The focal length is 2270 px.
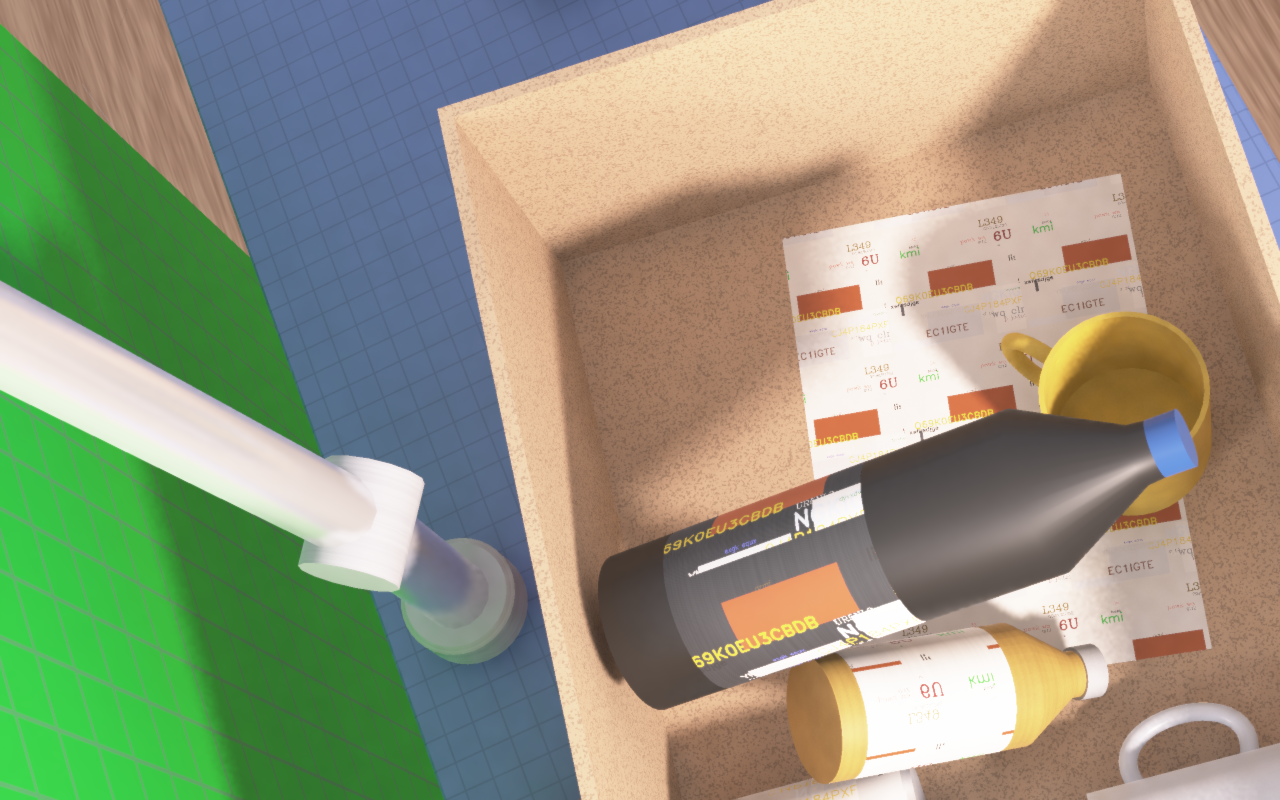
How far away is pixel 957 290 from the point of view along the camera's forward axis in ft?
4.533

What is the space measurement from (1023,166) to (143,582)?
59.6 cm

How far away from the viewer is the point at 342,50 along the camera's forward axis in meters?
1.547

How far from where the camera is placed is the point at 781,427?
1381 mm

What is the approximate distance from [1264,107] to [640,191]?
0.870 meters

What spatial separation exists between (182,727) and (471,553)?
19.8 centimetres

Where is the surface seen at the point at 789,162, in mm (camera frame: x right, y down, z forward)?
(91, -145, 1392)

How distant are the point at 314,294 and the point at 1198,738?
627mm

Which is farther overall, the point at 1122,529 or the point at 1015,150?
the point at 1015,150

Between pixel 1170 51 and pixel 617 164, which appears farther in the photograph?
pixel 617 164

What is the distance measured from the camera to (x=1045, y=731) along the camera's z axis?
1.286 m

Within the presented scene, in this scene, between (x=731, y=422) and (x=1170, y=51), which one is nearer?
(x=1170, y=51)

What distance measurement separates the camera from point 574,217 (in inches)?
55.03

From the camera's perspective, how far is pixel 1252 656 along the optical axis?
127.1 cm

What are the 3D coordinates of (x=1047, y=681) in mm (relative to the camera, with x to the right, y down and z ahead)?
(220, 152, 1226)

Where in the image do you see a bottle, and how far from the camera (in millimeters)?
(876, 548), 1133 millimeters

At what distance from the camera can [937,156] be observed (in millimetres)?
1413

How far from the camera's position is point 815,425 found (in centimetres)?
137.6
